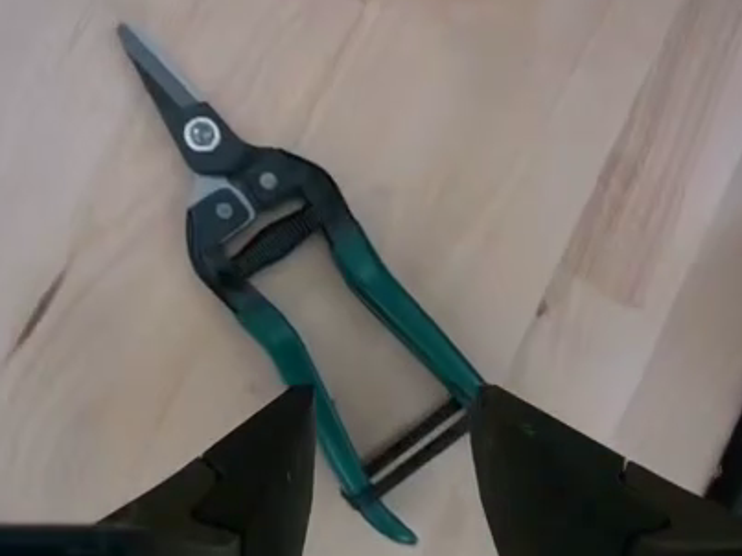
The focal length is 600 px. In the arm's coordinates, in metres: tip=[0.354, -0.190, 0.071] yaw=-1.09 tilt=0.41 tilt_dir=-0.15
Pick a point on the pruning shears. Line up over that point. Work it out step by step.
Pruning shears: pixel (277, 334)
Where the gripper would land: (308, 361)
Error right in the image ≈ -0.009 m
Error up in the image ≈ 0.008 m
Image right, in the arm's axes = (cos(yaw), sin(yaw)) = (cos(-1.09), sin(-1.09)) = (0.462, -0.887)
Image up, in the arm's axes = (-sin(yaw), cos(yaw)) = (0.887, 0.462)
Move = error right × image right + error up × image up = -0.009 × (0.462, -0.887) + 0.008 × (0.887, 0.462) = (0.003, 0.012) m
Goal = tip + move = (0.354, -0.190) + (0.003, 0.012) = (0.357, -0.178) m
Length of the move = √(0.003² + 0.012²) = 0.012 m
Lined up before the move (within 0.02 m)? 0.012 < 0.02, so yes
